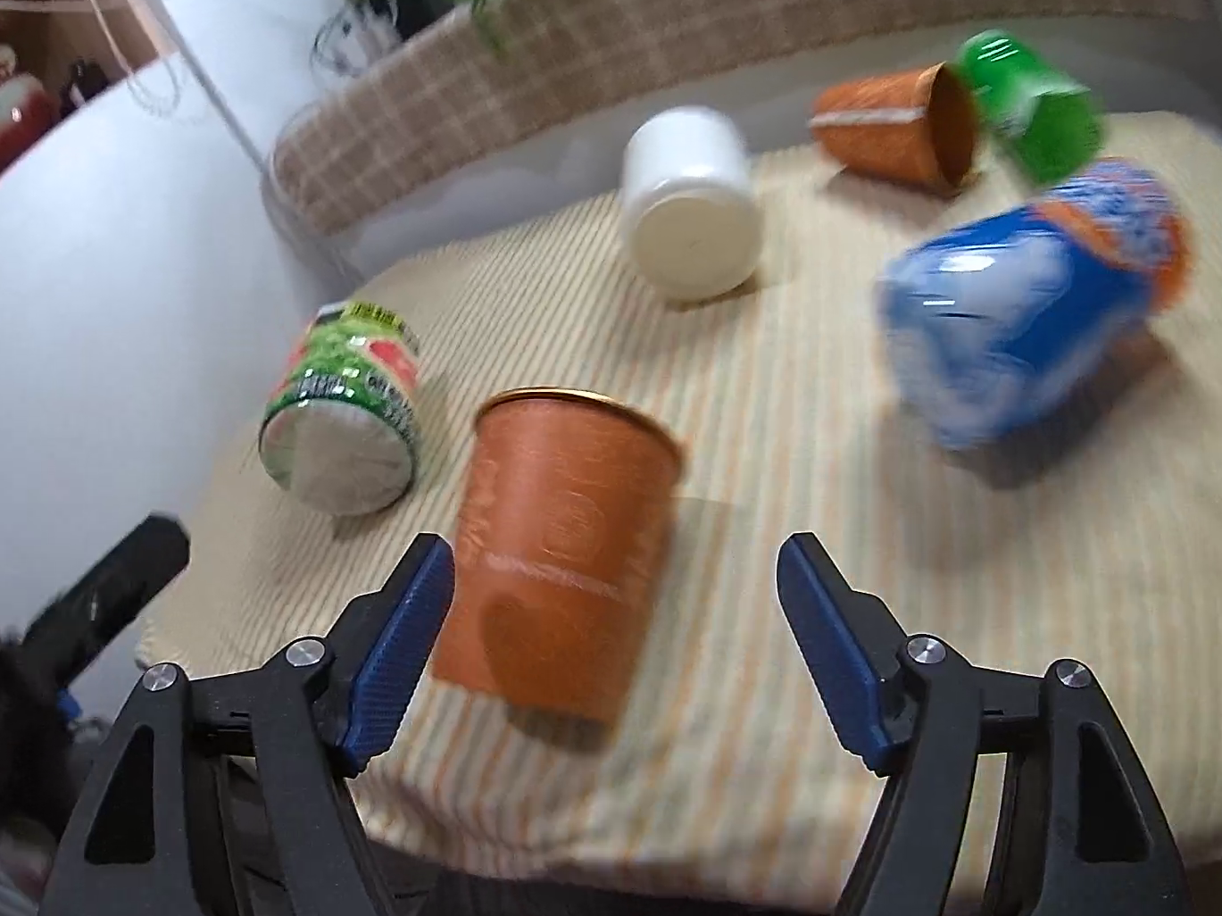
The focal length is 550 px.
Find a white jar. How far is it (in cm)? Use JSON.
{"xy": [688, 213], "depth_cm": 23.0}
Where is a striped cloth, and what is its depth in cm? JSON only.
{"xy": [806, 518], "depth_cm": 16.8}
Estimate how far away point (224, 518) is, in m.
0.337
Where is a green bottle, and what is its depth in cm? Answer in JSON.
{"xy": [1032, 103], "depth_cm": 18.7}
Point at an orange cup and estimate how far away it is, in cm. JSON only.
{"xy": [559, 553], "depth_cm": 13.4}
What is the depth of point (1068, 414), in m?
0.141
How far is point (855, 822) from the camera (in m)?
0.096
